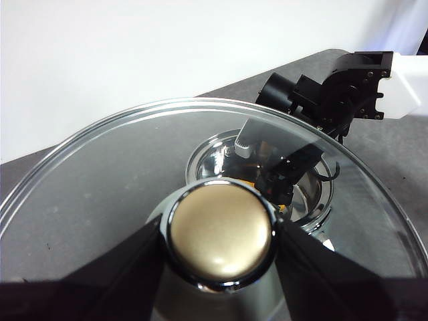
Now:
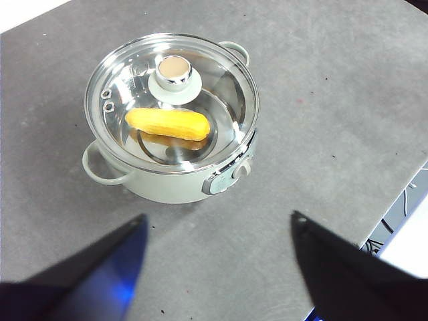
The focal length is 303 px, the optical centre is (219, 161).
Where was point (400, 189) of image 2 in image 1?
out of view
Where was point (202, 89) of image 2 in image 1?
hidden
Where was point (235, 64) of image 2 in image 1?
hidden
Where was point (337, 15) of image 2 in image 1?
[411, 124]
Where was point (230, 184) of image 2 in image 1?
hidden
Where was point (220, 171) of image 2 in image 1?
hidden
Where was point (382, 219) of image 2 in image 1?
out of view
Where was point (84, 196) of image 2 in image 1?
hidden
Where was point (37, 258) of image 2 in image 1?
hidden
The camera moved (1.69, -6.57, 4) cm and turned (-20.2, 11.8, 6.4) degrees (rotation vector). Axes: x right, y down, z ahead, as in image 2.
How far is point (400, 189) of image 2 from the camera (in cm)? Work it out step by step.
In image 1: out of view, so can't triangulate
Depth ≈ 54.1 cm
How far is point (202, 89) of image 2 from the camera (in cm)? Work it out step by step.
In image 1: hidden, so can't triangulate
Depth ≈ 52.3 cm
